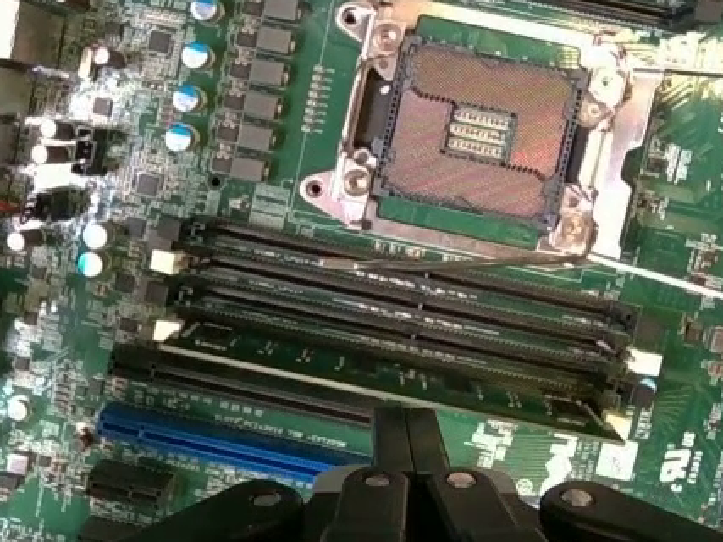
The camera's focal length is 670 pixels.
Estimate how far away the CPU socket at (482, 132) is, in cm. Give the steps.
Actual span: about 8.5 cm
Endpoints: (349, 109), (623, 158)
Span in pixels = sqrt((623 - 349)^2 + (158 - 109)^2) = 278 px
Depth = focal length * actual span / span in pixels = 670 * 8.5 / 278 = 20.5 cm
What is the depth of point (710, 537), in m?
0.090
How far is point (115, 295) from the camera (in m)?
0.220
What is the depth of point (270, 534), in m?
0.093
